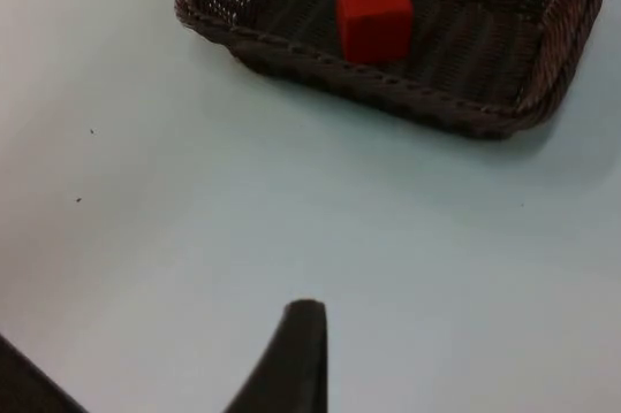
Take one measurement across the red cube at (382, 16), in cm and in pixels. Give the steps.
Real size ≈ 5.5 cm
Endpoints: (338, 21), (411, 13)
Size in pixels = sqrt((411 - 338)^2 + (21 - 13)^2) = 73 px
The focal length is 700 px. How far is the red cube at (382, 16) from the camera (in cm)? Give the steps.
Depth = focal length * real size / size in pixels = 700 * 5.5 / 73 = 52.7 cm
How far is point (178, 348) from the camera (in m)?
0.41
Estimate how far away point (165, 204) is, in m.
0.48
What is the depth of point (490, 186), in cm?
47.8
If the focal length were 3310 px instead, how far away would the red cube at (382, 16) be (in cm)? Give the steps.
Depth = focal length * real size / size in pixels = 3310 * 5.5 / 73 = 249.4 cm
